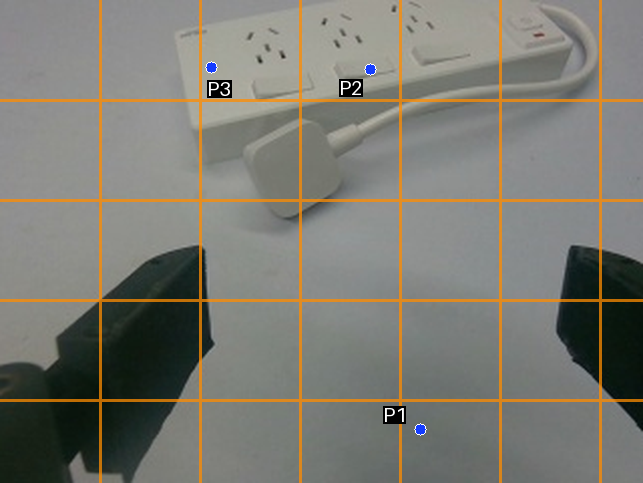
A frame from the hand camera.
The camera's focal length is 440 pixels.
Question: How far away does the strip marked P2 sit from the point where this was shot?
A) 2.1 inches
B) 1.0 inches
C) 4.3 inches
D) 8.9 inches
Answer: D

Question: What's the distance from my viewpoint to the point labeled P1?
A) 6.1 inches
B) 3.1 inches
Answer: A

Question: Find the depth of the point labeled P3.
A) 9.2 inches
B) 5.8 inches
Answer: A

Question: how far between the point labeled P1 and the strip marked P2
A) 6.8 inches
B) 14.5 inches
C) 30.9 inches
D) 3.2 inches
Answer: A

